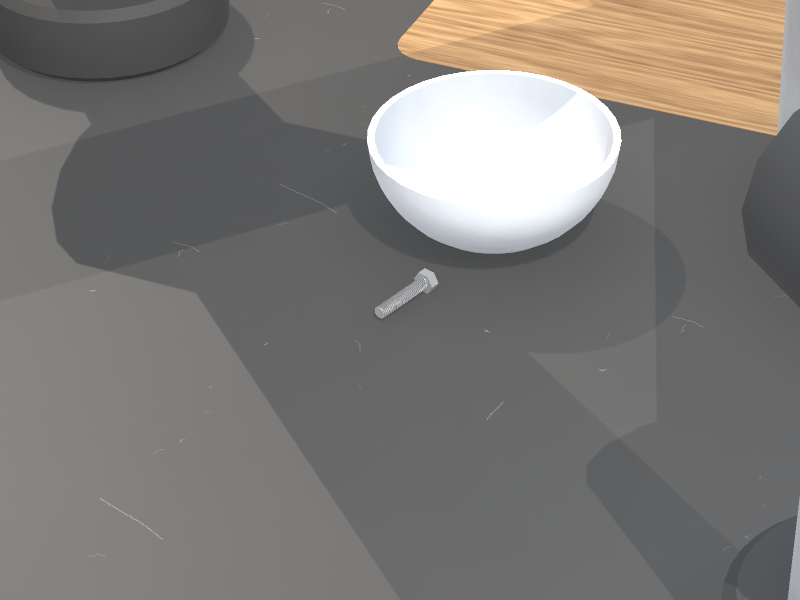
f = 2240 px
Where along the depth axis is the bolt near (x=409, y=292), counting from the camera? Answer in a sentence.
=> That's 0.834 meters.
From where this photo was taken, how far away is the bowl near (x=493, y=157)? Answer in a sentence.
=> The bowl near (x=493, y=157) sits about 0.901 meters away.
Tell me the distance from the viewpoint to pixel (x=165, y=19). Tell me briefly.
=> Looks like 0.961 meters.
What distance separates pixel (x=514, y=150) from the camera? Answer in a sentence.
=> Pixel (x=514, y=150) sits about 0.900 meters away.
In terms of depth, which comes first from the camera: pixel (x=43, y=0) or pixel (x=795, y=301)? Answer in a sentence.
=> Pixel (x=795, y=301) is closer.
